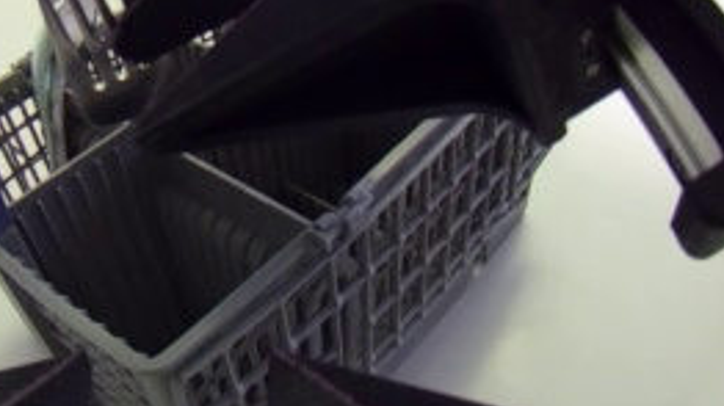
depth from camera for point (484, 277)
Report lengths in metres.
Its depth is about 0.289 m.
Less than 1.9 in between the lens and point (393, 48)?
no
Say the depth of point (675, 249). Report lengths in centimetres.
I'd say 29.8 cm.
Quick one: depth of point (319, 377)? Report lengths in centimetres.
Estimated at 9.4 cm.
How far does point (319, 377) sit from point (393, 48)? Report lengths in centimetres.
Close to 6.0 cm.
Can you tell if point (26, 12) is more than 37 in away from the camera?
no
